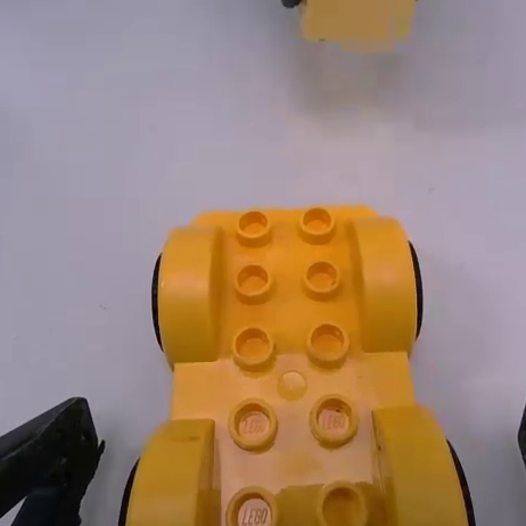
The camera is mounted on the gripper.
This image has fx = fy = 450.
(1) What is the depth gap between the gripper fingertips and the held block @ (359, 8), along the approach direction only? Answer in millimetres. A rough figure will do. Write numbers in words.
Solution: Seventy-nine millimetres
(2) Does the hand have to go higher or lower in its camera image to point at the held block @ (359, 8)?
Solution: Up
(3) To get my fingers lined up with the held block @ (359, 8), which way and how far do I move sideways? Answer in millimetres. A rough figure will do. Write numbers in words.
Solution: Right by fifteen millimetres
